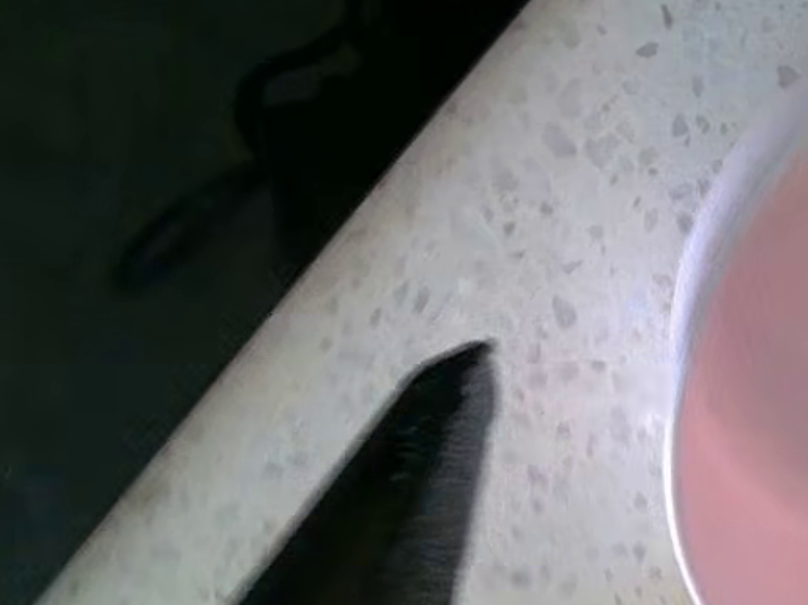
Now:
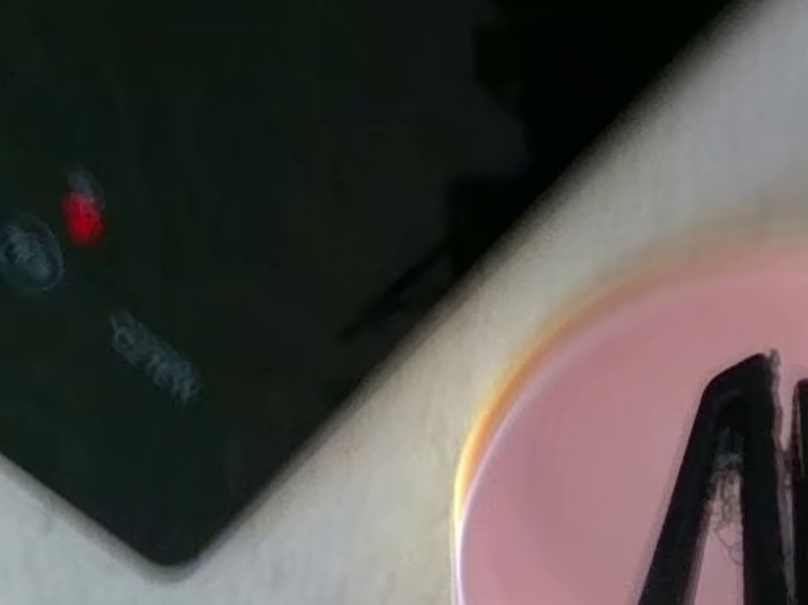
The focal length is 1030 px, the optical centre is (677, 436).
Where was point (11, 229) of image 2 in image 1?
out of view
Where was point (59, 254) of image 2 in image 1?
out of view
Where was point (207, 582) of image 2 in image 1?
out of view
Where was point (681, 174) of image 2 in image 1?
[436, 264]
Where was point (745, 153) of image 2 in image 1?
[528, 226]
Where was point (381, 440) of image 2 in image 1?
out of view
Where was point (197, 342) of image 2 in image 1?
out of view
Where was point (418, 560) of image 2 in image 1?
out of view
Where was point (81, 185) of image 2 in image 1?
out of view
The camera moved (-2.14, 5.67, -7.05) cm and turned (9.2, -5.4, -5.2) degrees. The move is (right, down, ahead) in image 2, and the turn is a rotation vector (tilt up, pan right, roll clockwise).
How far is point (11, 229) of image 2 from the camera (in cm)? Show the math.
In image 1: out of view, so can't triangulate
Depth ~ 21.5 cm
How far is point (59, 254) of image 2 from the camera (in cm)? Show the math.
In image 1: out of view, so can't triangulate
Depth ~ 21.8 cm
